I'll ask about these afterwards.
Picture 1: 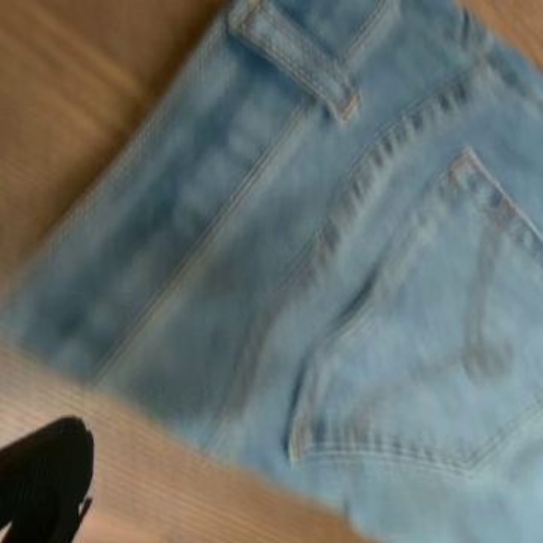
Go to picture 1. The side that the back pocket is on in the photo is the right.
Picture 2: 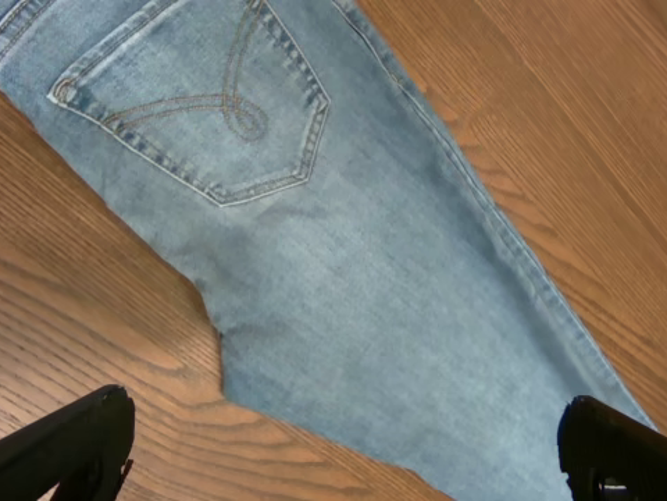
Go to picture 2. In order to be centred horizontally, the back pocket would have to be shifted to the right.
